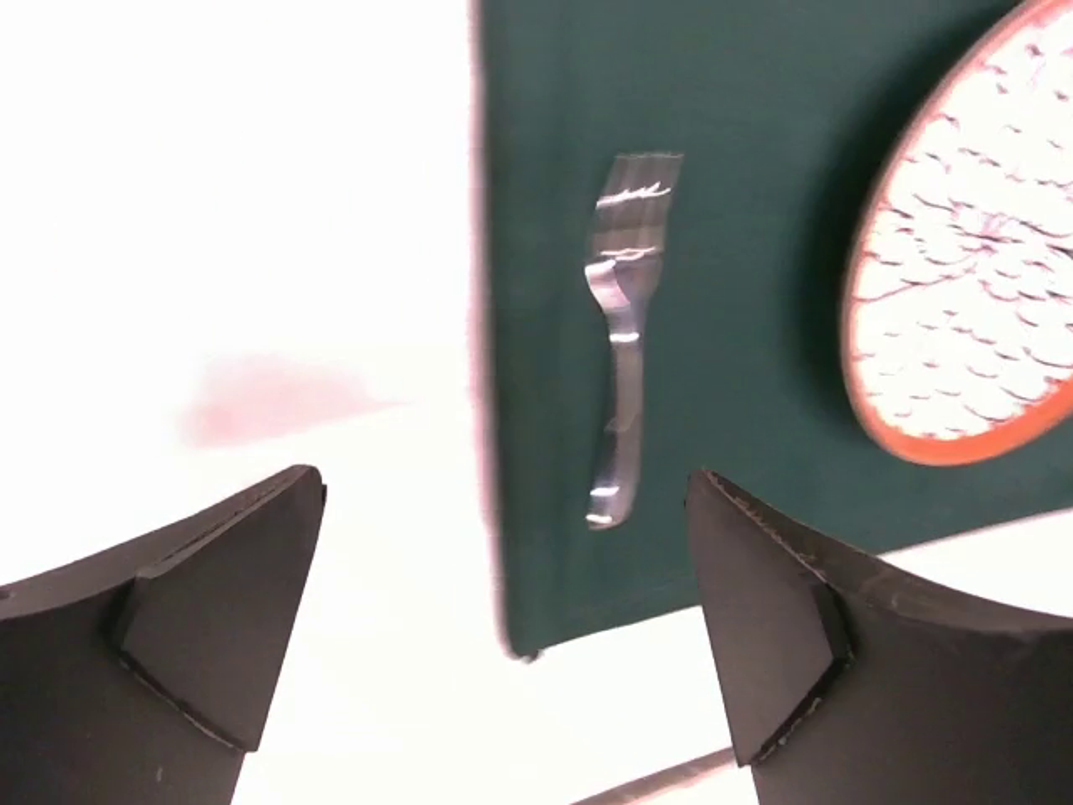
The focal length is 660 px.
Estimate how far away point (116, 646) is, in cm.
7.7
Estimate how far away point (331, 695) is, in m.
0.303
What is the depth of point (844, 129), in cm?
25.8
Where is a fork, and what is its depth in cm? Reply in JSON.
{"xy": [624, 267], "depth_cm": 25.3}
